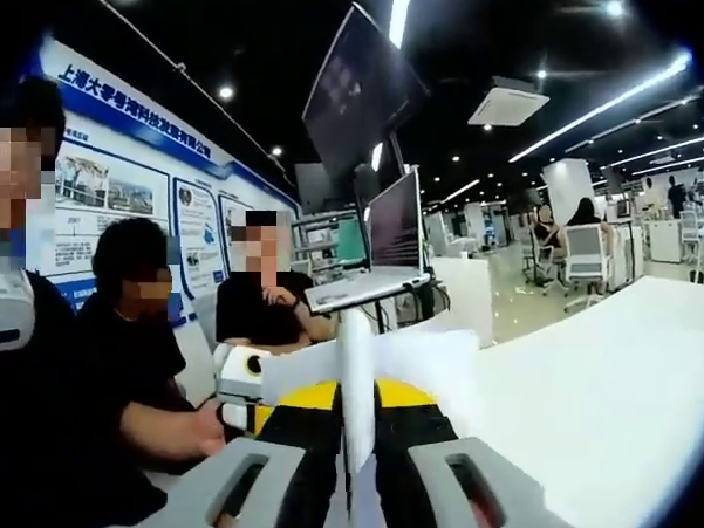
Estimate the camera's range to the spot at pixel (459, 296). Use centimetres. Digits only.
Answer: 176
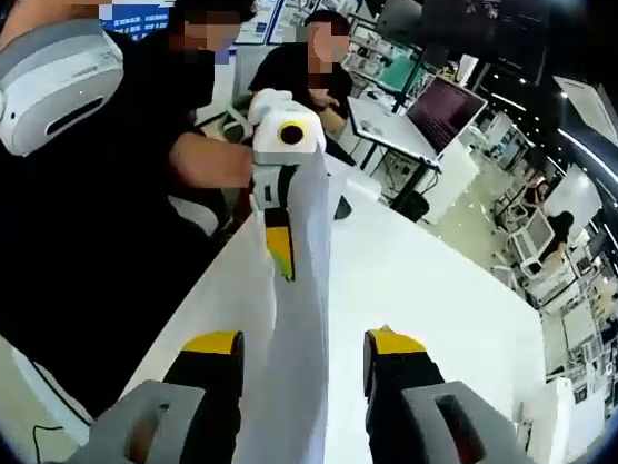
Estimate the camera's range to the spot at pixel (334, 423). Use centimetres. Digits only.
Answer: 24
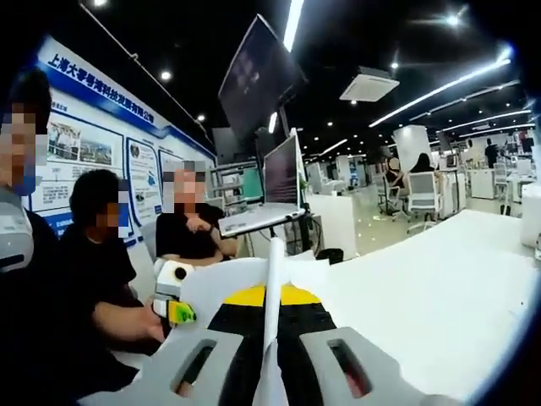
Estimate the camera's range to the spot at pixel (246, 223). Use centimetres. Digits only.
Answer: 53
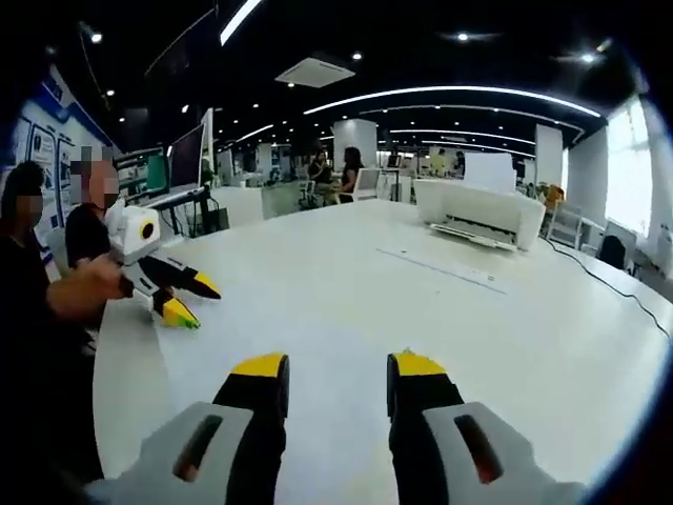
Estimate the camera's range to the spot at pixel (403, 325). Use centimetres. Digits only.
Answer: 25
